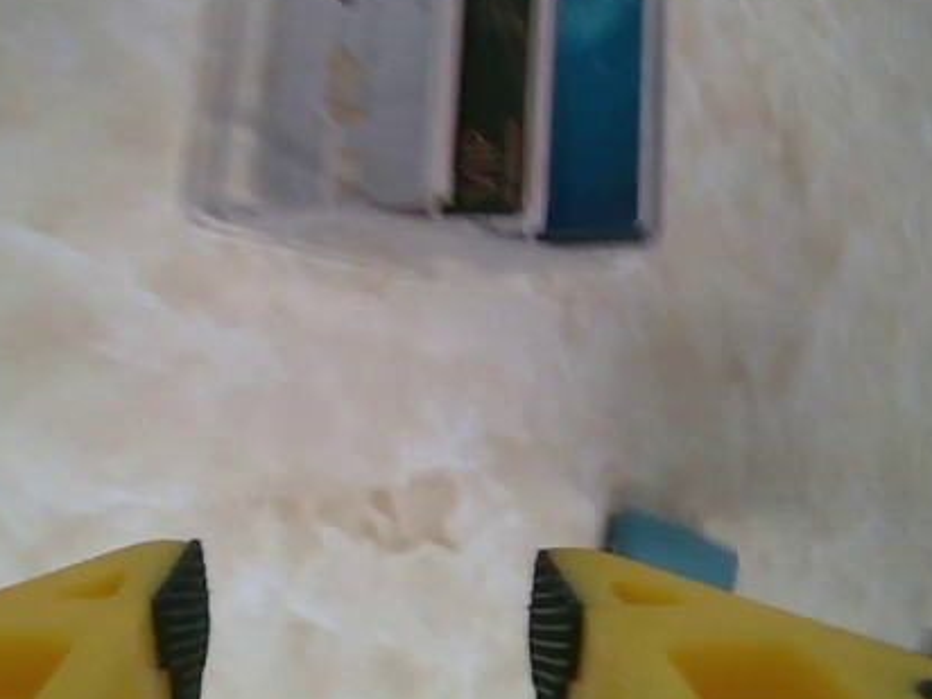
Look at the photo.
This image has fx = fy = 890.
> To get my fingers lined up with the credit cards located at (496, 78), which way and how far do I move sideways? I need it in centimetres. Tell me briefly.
Close to 3.7 cm right.
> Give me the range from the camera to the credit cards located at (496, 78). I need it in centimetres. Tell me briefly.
Maybe 26.1 cm.
